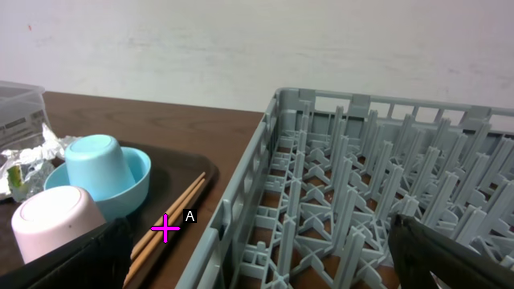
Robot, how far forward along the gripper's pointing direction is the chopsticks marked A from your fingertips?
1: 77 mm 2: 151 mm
2
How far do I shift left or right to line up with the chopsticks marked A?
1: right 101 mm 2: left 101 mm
2
